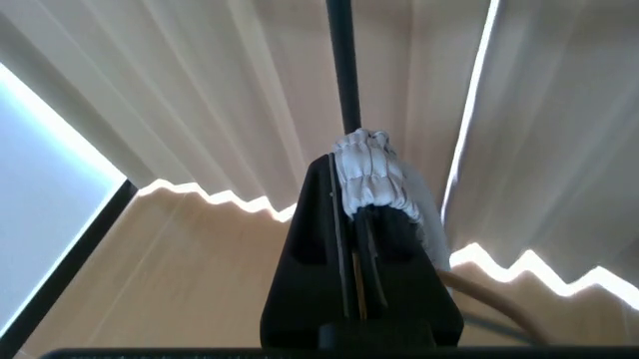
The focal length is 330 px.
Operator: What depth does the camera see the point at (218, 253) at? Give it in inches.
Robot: ~49.4in
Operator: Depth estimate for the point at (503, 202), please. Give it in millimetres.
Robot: ~661mm
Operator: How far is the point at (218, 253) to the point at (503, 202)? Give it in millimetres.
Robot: ~999mm
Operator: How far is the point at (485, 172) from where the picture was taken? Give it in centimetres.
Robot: ~60.9cm
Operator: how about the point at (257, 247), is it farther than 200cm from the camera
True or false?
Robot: False
